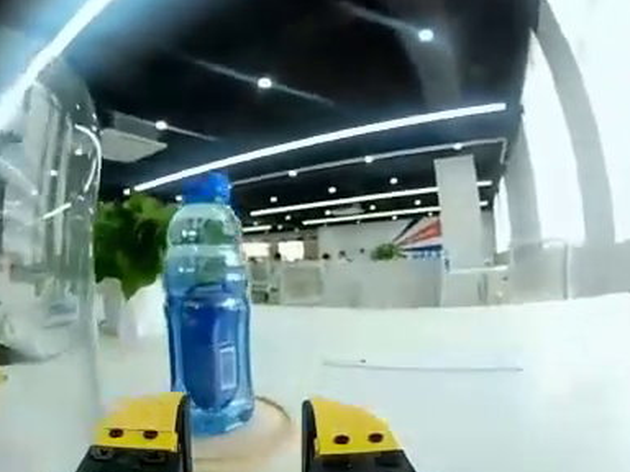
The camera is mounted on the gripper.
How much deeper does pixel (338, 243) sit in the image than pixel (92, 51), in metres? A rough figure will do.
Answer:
2.9 meters.
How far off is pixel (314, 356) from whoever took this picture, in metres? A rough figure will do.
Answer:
0.5 meters.
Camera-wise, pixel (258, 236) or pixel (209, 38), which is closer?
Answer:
Pixel (209, 38).
